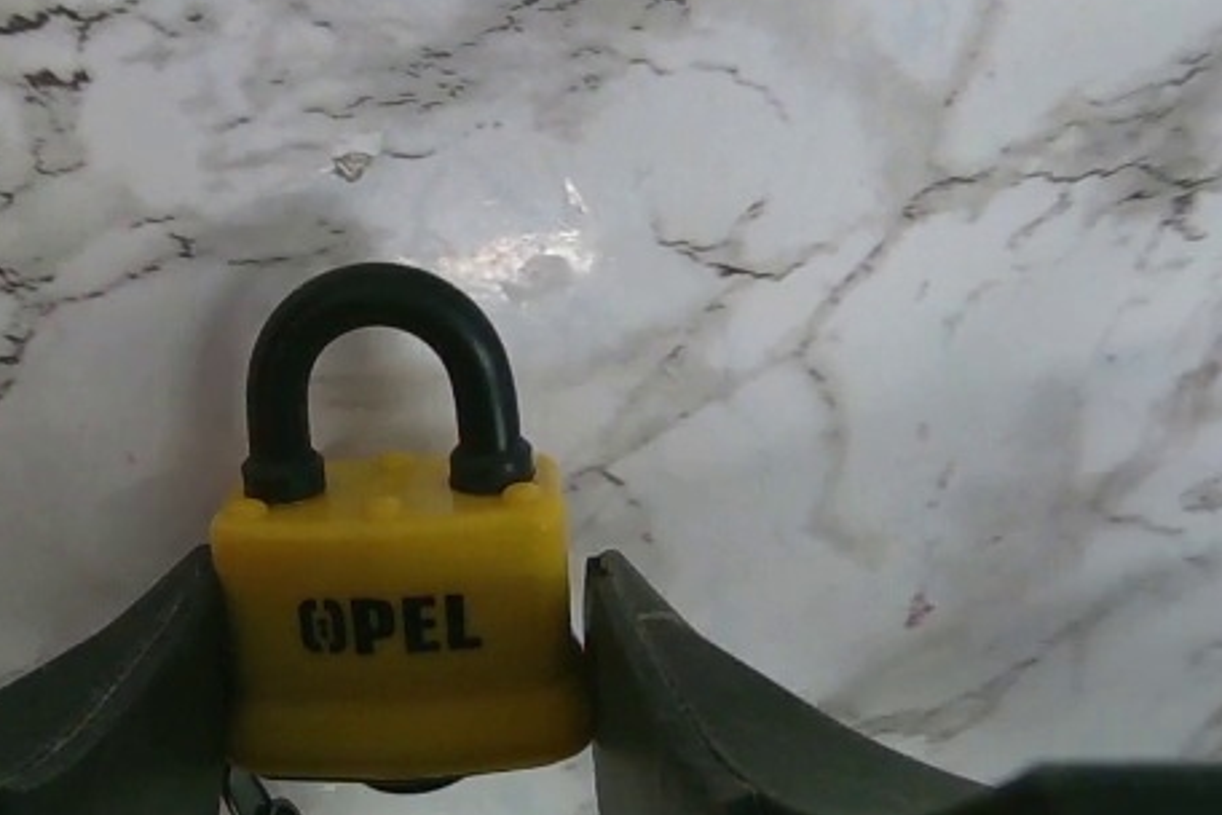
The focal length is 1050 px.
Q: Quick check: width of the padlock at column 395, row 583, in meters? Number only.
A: 0.042
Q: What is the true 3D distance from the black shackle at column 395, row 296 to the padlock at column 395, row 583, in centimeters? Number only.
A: 3.4
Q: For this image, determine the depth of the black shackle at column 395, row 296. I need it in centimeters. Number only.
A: 12.3
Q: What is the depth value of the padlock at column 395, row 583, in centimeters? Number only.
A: 12.4
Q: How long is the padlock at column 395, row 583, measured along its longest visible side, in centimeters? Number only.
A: 6.3
